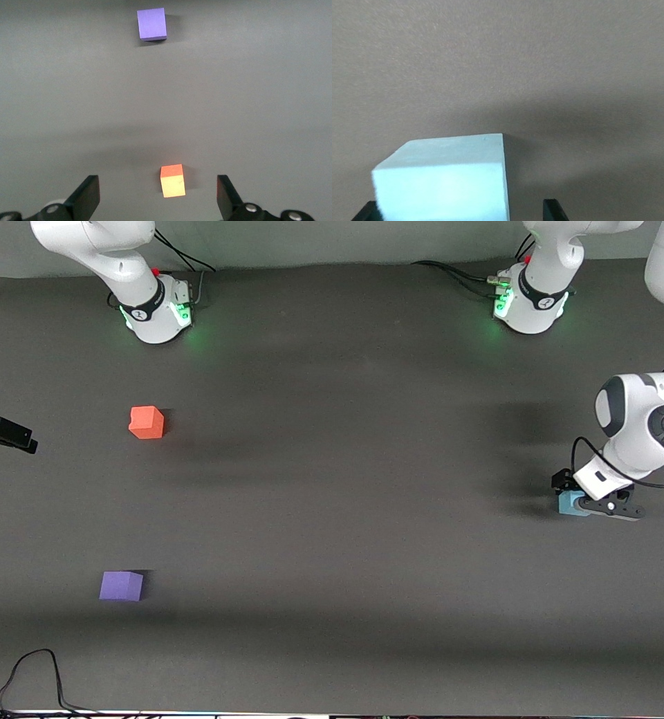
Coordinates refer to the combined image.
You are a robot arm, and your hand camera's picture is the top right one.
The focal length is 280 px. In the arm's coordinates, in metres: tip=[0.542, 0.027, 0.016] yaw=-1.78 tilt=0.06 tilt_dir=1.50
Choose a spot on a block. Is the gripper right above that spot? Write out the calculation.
Block: pixel (444, 203)
Spot straight below the gripper: (464, 218)
Offset right in the image ≈ -0.003 m
Offset up in the image ≈ 0.026 m
Image right, in the arm's axes = (cos(yaw), sin(yaw)) = (cos(-1.78), sin(-1.78)) = (-0.208, -0.978)
Image up, in the arm's axes = (-sin(yaw), cos(yaw)) = (0.978, -0.208)
Move = offset right * image right + offset up * image up = -0.003 * (-0.208, -0.978) + 0.026 * (0.978, -0.208) = (0.026, -0.002) m
Goal = tip + move = (0.542, 0.027) + (0.026, -0.002) = (0.568, 0.025) m
Distance to move = sqrt(0.026^2 + (-0.002)^2) = 0.026 m
Lined up (within 0.02 m)? 0.026 >= 0.02, so no
